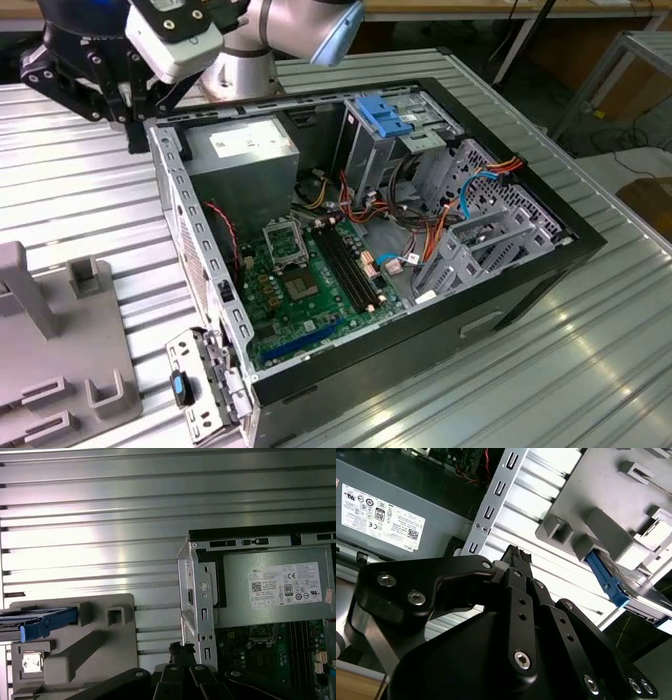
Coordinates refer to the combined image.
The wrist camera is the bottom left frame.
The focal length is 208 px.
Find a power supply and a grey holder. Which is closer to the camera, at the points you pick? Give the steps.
Power supply: pixel (272, 589), depth ≈ 21.9 cm
Grey holder: pixel (99, 658), depth ≈ 36.1 cm
Depths: 21.9 < 36.1
Closer: power supply
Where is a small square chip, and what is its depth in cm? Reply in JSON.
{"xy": [32, 662], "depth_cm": 34.6}
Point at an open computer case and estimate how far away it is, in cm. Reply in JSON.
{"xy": [196, 584], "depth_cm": 20.3}
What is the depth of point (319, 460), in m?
0.390
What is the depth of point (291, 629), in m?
0.356
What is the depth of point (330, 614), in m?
0.220
